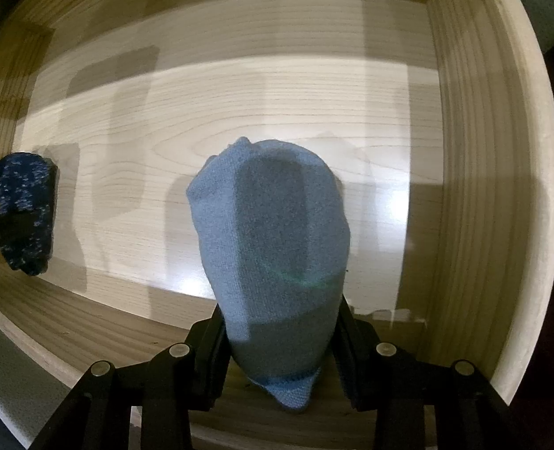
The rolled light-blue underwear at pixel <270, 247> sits 77 mm from the camera.
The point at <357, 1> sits 130 mm from the camera.
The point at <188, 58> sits 154 mm from the camera.
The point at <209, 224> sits 76 mm from the camera.
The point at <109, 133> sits 169 mm from the camera.
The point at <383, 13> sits 128 mm from the camera.
